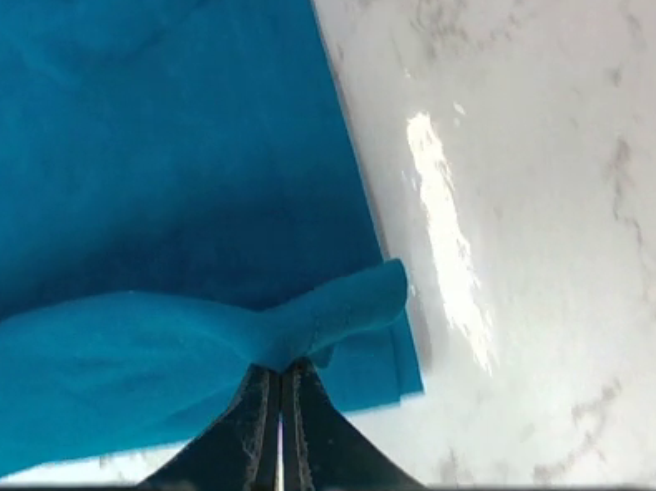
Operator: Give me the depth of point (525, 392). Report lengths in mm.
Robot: Around 194 mm.
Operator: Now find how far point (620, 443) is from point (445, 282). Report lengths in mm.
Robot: Straight line: 77 mm.
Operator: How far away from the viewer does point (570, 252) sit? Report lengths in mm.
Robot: 180 mm from the camera.
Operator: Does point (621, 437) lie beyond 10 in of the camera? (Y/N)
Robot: N
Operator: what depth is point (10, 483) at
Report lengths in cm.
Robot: 20.6 cm or so.
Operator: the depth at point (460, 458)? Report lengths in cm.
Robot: I'd say 20.2 cm.
